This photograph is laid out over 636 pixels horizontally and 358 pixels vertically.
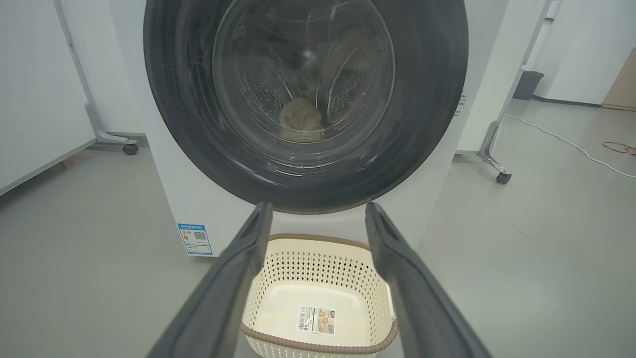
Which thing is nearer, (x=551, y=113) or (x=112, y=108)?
(x=112, y=108)

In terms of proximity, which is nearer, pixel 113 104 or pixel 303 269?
pixel 303 269

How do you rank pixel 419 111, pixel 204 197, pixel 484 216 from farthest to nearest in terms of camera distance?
pixel 484 216
pixel 204 197
pixel 419 111

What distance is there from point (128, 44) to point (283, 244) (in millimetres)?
473

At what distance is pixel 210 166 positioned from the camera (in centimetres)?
45.0

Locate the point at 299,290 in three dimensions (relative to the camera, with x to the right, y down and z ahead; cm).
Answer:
(-4.4, 28.6, 59.4)

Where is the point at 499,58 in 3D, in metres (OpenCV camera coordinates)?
(0.769, -0.490, 0.990)

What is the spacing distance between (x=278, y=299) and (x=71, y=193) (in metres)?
0.946

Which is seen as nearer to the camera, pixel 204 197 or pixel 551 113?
pixel 204 197

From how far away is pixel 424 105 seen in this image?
38.0 cm

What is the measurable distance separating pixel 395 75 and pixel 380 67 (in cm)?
2.8

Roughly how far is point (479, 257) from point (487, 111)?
742 mm

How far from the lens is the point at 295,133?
0.483 m

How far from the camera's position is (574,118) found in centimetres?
222.2

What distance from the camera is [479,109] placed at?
110.0 cm

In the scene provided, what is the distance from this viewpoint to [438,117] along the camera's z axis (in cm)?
37.8

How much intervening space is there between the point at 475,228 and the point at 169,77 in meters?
0.955

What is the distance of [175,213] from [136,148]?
910mm

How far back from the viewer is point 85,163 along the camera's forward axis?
3.563 feet

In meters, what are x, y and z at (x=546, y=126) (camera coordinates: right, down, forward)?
(1.923, -0.408, 1.948)

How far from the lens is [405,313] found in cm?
6.6

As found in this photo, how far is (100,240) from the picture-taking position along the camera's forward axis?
0.717 meters

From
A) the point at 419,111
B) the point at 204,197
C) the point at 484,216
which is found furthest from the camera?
the point at 484,216
